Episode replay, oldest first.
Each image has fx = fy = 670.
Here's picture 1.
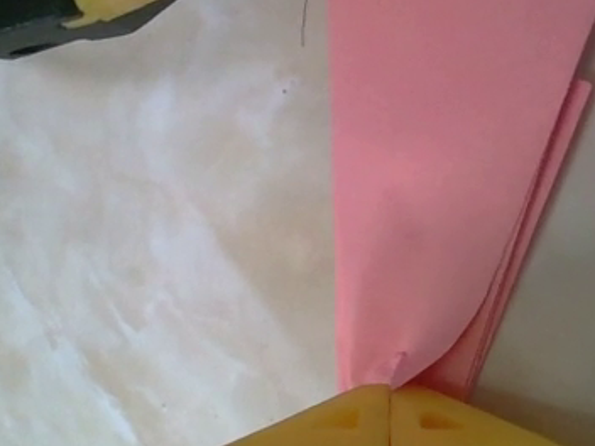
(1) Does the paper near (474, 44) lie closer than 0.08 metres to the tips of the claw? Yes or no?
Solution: yes
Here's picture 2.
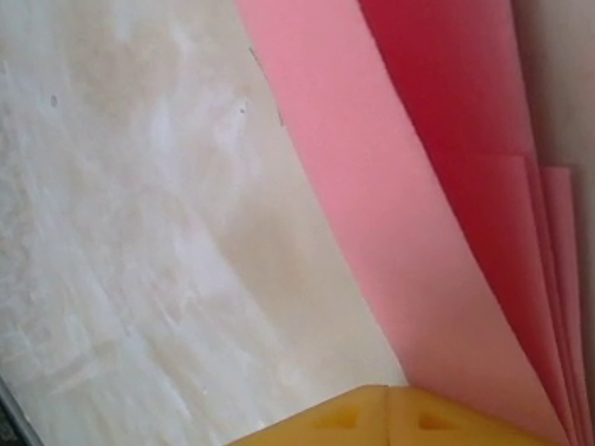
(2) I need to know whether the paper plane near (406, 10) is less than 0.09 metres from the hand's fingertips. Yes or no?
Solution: yes
